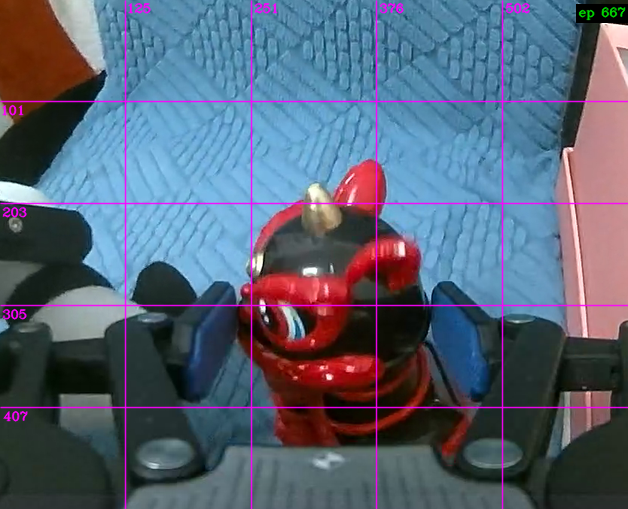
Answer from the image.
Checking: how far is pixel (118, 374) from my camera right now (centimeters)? 8.0 cm
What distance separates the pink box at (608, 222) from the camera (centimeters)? 21.6 cm
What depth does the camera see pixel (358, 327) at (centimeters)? 12.8 cm
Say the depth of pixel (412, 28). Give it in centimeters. 32.5 cm
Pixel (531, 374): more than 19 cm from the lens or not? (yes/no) No
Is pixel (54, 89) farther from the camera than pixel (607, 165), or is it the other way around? Pixel (54, 89)
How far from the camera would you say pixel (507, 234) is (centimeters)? 30.5 cm
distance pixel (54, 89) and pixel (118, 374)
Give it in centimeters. 40.0 cm
